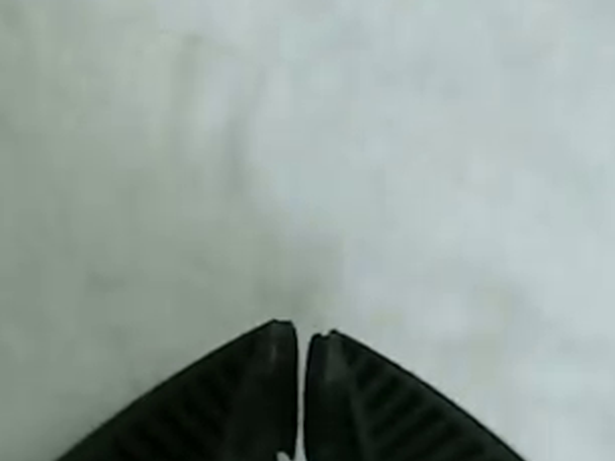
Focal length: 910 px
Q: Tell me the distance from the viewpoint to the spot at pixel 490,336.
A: 12.9 cm from the camera.
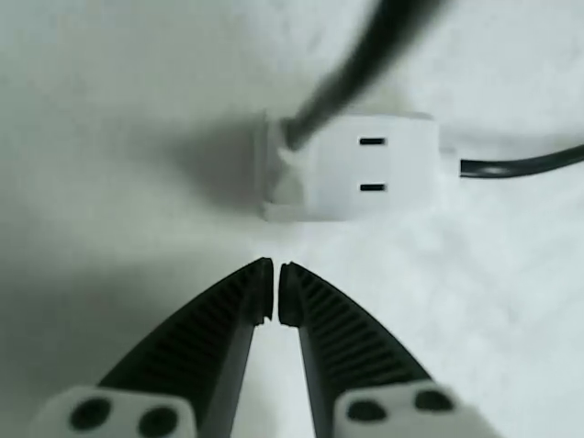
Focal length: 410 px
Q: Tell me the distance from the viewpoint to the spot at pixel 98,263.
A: 14.3 cm from the camera.
